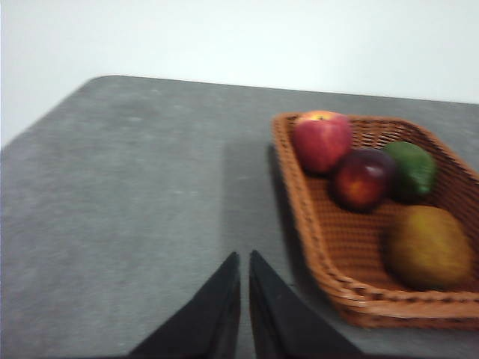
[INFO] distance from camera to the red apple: 15 inches
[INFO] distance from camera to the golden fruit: 10 inches
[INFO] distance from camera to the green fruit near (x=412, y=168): 14 inches
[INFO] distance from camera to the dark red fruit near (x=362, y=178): 13 inches
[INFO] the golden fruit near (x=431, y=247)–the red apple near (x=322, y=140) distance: 6 inches
